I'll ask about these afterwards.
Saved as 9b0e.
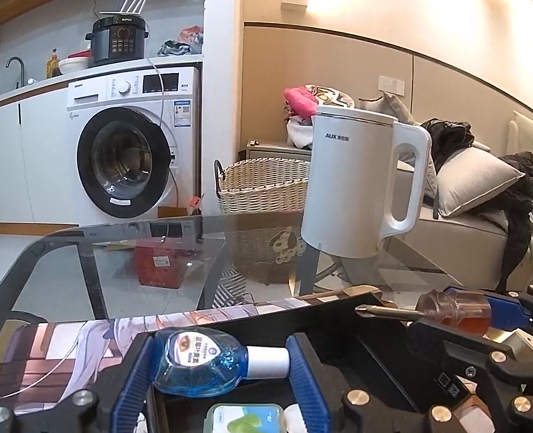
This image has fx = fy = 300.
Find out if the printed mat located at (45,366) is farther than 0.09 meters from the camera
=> Yes
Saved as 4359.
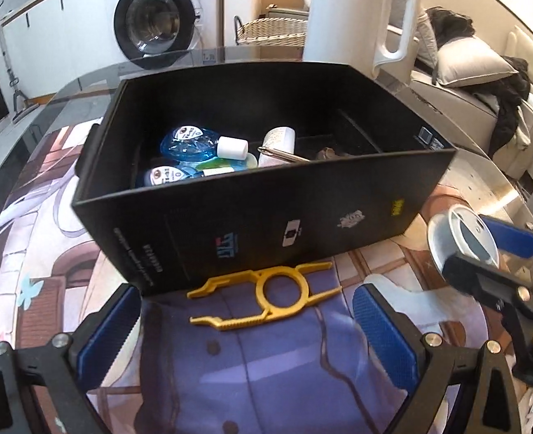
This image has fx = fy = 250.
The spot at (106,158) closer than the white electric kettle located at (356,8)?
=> Yes
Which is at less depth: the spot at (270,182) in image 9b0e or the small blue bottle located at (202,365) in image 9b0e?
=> The small blue bottle located at (202,365) in image 9b0e
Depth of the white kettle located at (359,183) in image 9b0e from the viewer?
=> 0.419 meters
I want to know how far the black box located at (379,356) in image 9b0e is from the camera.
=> 0.205 meters
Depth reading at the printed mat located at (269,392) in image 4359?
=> 0.097 meters
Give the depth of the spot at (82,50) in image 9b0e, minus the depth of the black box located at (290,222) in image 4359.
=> 1.338 meters
